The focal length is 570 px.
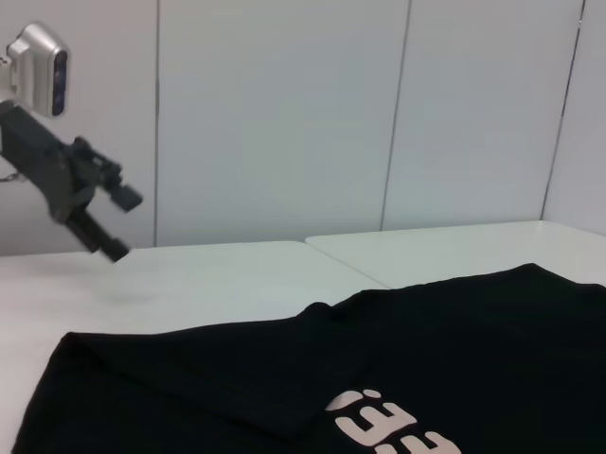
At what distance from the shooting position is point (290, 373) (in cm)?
46.9

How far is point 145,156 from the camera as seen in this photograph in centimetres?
82.4

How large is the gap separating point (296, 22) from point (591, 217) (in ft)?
2.191

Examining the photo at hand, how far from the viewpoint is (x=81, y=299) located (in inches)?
23.71

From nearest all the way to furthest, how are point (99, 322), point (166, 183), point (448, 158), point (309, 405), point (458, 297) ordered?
point (309, 405) → point (99, 322) → point (458, 297) → point (166, 183) → point (448, 158)

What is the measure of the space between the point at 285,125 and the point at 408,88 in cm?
22.9

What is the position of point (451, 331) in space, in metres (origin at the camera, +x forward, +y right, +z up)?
(0.585, 0.145, -0.105)

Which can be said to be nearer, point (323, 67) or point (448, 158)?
point (323, 67)

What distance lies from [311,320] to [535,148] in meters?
0.741

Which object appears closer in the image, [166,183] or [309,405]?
[309,405]

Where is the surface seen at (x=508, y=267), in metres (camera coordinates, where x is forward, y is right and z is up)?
(0.843, 0.292, -0.057)

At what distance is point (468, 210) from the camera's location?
1.100 m

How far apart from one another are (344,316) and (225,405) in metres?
0.209

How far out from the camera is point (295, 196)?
0.941 meters

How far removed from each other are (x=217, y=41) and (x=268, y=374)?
532 mm

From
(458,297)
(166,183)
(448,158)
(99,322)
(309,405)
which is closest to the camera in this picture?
(309,405)

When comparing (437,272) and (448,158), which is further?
(448,158)

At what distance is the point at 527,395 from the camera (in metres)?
0.469

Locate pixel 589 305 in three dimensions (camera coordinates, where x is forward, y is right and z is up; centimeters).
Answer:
(69.9, 33.8, -9.4)

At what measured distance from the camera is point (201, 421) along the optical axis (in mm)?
395

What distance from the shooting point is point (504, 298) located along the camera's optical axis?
2.303ft

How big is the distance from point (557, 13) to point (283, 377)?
35.77 inches

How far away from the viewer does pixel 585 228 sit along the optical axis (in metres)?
1.112
